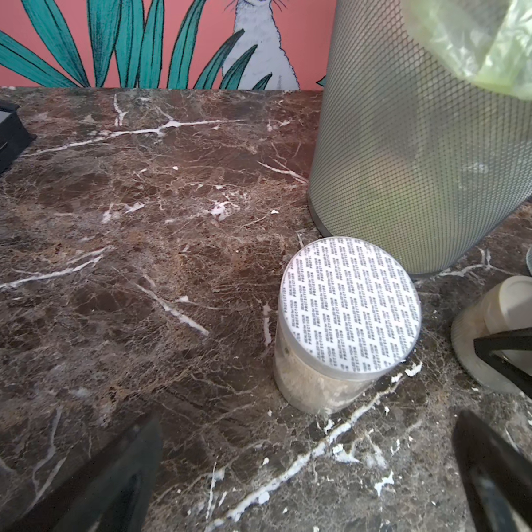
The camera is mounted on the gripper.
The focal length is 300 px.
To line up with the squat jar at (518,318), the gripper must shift right.
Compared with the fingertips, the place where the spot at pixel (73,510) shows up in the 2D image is lower.
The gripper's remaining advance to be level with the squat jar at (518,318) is 13.0 cm.
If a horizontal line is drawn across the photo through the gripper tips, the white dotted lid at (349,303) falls above it.
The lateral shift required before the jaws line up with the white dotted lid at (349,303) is 2.5 cm right.
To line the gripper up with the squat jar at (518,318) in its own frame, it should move 17.1 cm right and 5.9 cm down.
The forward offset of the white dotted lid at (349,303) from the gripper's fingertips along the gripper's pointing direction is 7.7 cm.
